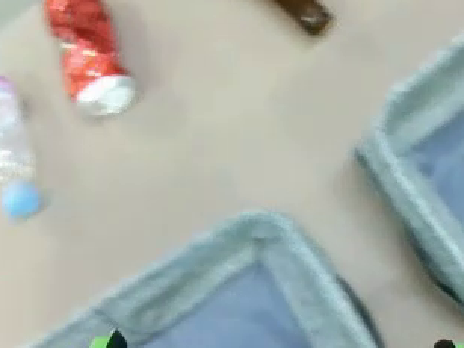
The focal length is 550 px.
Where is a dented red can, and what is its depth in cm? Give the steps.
Location: (89, 46)
Endpoints: (60, 58), (115, 39)
Apparent size = √((115 - 60)² + (58 - 39)²) = 58 px
Actual size ≈ 5.0 cm
Depth = focal length · actual size / apparent size = 550 · 5.0 / 58 = 47.4 cm
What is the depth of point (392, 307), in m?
0.41
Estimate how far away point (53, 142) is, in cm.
48.9
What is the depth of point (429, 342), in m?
0.40
